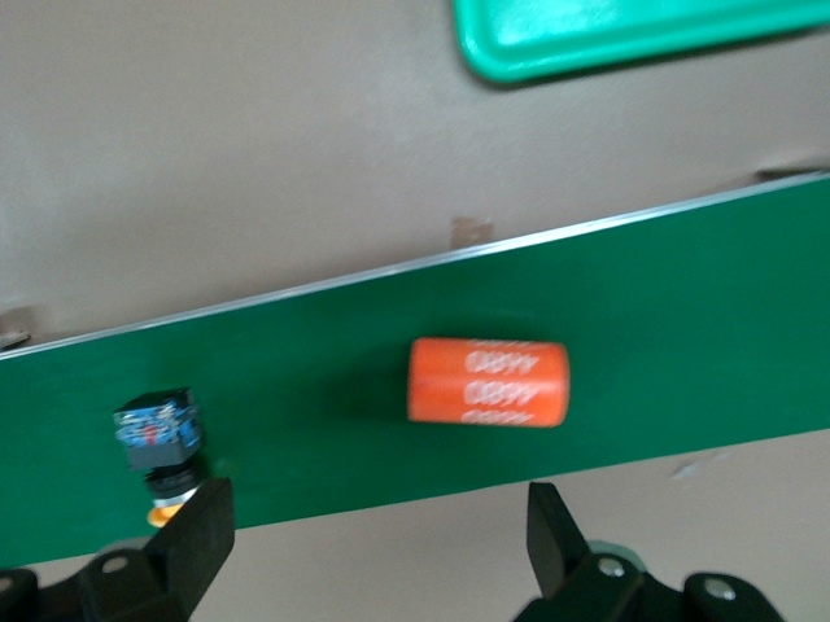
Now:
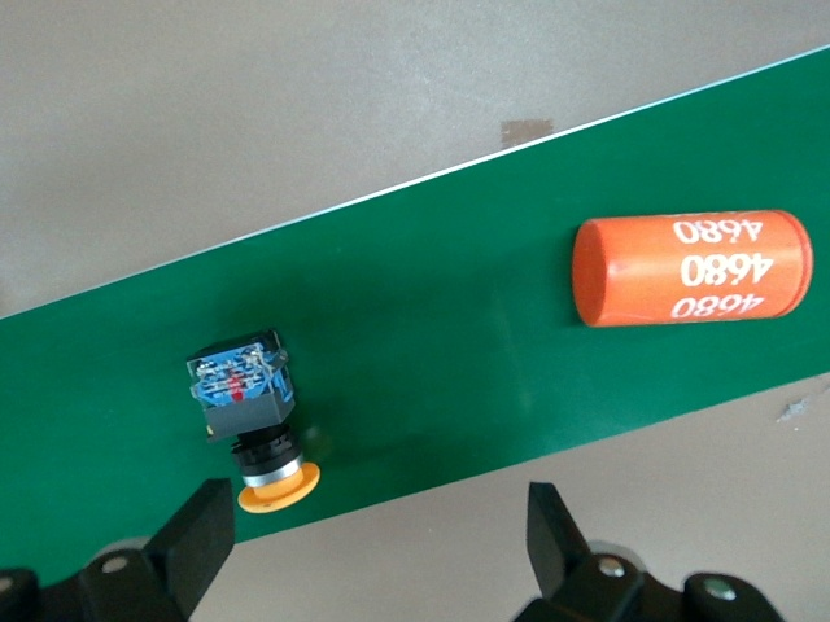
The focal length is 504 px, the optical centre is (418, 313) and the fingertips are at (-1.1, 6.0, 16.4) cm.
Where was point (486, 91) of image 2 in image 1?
[439, 193]
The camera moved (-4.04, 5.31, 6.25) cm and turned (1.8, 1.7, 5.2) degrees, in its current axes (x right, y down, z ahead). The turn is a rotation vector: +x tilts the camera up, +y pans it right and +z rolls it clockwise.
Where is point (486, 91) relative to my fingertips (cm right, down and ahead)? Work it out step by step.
Same point in image 1: (439, 193)
Lens distortion: small
Without the rotation = (439, 193) rotated by (-1.8, -1.7, -5.2) degrees = (414, 209)
Shift in y = 209 - 91 = 118 px
Pixels from centre = 209 - 313 = -104 px
Depth = (focal length * move down - pixels from centre * move ahead) / shift = (504 * 5.31 - (-104) * 6.25) / 118 = (2676.24 - (-650)) / 118 = 3326.24 / 118 = 28.2 cm
Right of the camera = (x - centre x) * depth / focal length = (486 - 418) * 28.2 / 504 = 3.8 cm
Down from the camera = (y - centre y) * depth / focal length = (91 - 313) * 28.2 / 504 = -12.4 cm
Offset = (right, down, depth) - fingertips = (3.8, -12.4, 28.2) - (-1.1, 6.0, 16.4) = (4.9, -18.4, 11.8) cm
Between the fingers? no
